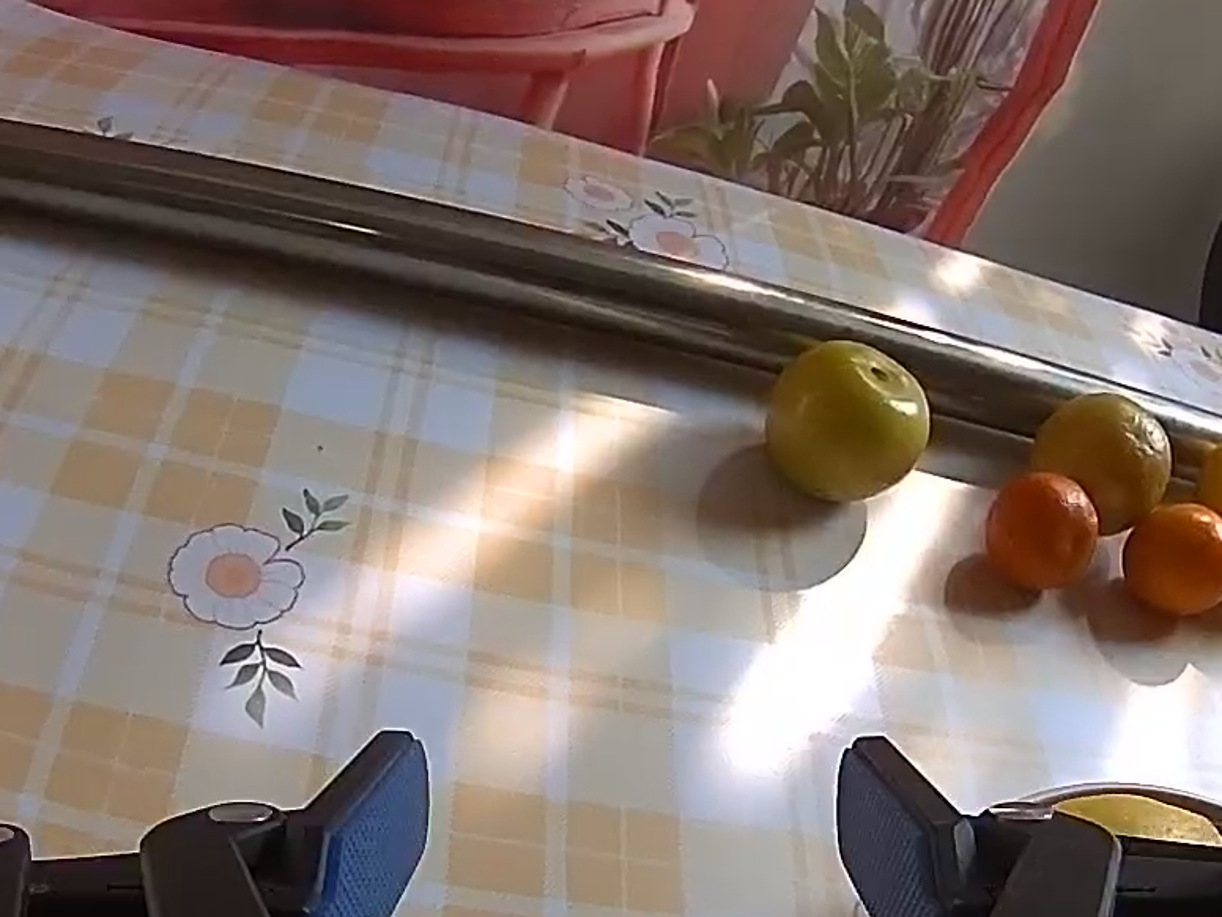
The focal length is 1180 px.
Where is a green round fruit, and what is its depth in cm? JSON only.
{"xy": [847, 419], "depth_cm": 31.8}
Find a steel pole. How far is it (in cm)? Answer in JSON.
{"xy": [273, 211], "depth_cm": 33.1}
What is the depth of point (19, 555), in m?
0.24
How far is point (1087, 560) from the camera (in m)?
0.33
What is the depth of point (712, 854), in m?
0.24
